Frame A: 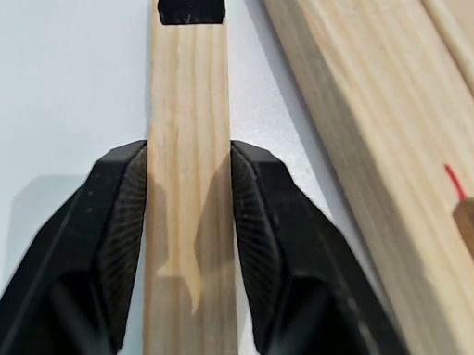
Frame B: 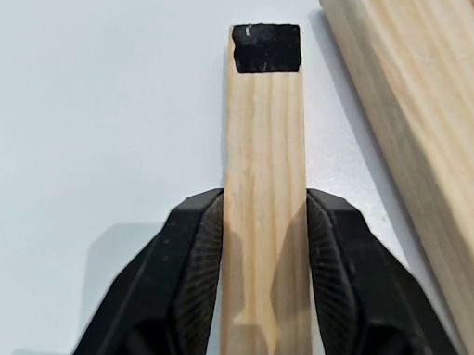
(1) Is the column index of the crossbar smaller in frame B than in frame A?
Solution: no
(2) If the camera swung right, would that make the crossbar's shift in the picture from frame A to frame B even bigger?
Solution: no
